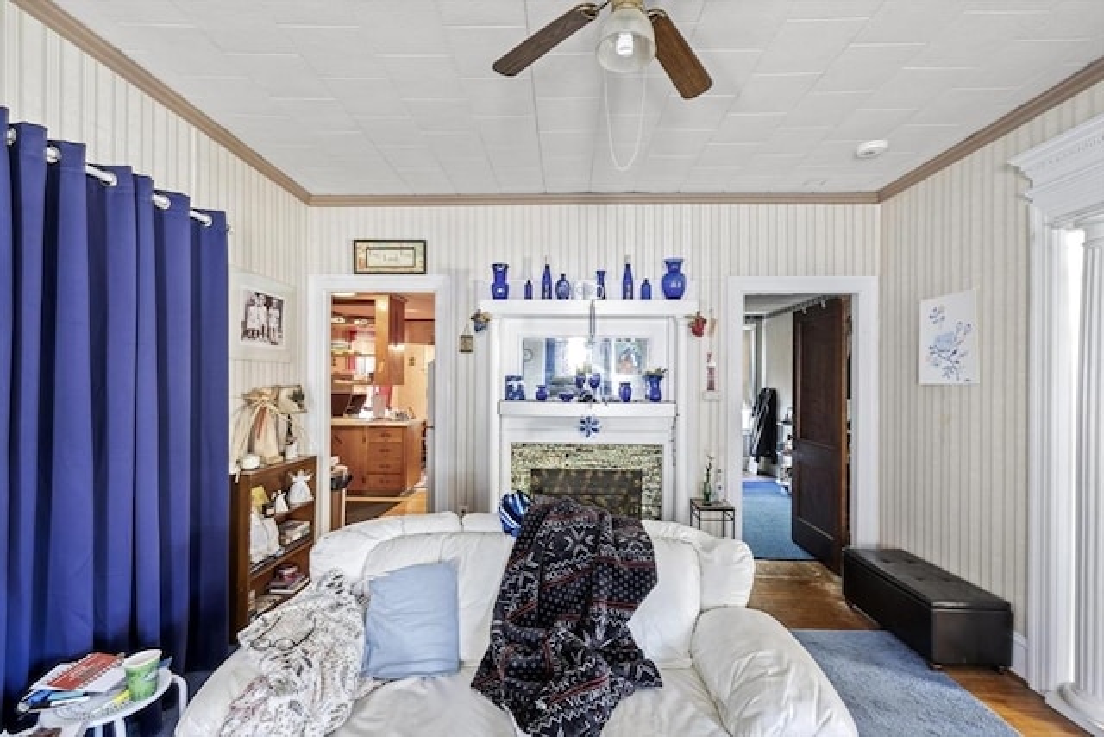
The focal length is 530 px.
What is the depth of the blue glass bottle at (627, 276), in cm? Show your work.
Endpoints: (628, 257), (627, 300)
True size ~ 28.5 cm
Size in the image = sqrt((628 - 627)**2 + (300 - 257)**2) = 43 px
Distance from the camera = focal length * true size / size in the image = 530 * 28.5 / 43 = 351.3 cm
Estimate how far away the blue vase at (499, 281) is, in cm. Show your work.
Endpoints: (500, 262), (500, 300)
True size ~ 25.3 cm
Size in the image = 300 - 262 = 38 px
Distance from the camera = focal length * true size / size in the image = 530 * 25.3 / 38 = 352.9 cm
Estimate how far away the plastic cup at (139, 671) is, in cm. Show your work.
Endpoints: (141, 650), (141, 700)
True size ~ 14.8 cm
Size in the image = 700 - 650 = 50 px
Distance from the camera = focal length * true size / size in the image = 530 * 14.8 / 50 = 156.9 cm
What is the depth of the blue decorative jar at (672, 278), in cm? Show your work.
Endpoints: (674, 257), (673, 300)
True size ~ 28.5 cm
Size in the image = sqrt((674 - 673)**2 + (300 - 257)**2) = 43 px
Distance from the camera = focal length * true size / size in the image = 530 * 28.5 / 43 = 351.3 cm
